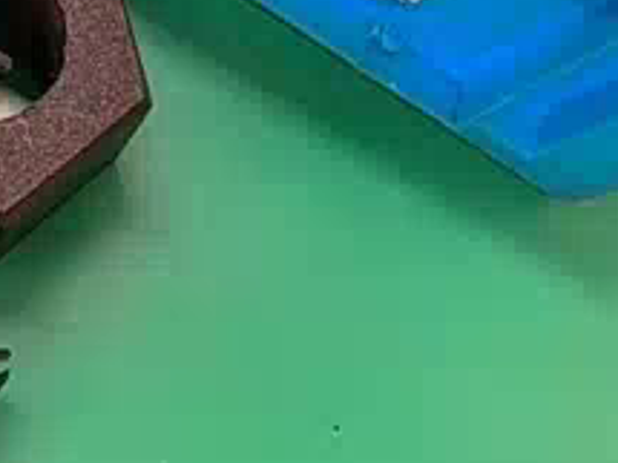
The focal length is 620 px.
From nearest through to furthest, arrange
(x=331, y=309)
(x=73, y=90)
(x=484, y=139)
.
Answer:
(x=73, y=90) < (x=331, y=309) < (x=484, y=139)

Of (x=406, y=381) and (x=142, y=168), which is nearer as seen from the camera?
(x=142, y=168)

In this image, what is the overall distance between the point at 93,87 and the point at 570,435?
24.0 centimetres

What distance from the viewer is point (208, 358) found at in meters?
0.205

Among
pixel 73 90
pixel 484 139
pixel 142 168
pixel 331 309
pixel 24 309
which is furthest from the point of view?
pixel 484 139

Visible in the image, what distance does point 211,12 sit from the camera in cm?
23.3

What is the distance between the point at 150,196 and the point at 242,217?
0.034 metres

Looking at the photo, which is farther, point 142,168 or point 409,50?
point 409,50

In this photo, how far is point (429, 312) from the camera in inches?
9.92

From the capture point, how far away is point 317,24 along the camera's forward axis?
0.239 m

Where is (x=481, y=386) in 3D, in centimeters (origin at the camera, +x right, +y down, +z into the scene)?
(6.9, 6.3, 25.6)

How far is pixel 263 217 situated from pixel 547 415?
15.0 centimetres

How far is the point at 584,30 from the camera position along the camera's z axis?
0.213 m

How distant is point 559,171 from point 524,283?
0.052 m

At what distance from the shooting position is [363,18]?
0.242 m

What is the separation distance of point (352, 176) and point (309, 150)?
21mm

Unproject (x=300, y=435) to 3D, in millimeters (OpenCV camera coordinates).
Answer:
(-3, 70, 214)

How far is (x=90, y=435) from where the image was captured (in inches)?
7.18

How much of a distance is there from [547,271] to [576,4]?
12.5 cm

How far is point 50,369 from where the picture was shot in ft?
0.593

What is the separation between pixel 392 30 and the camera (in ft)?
0.804

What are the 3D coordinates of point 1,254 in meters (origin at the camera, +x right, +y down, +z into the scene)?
(-0.087, 0.007, 0.172)
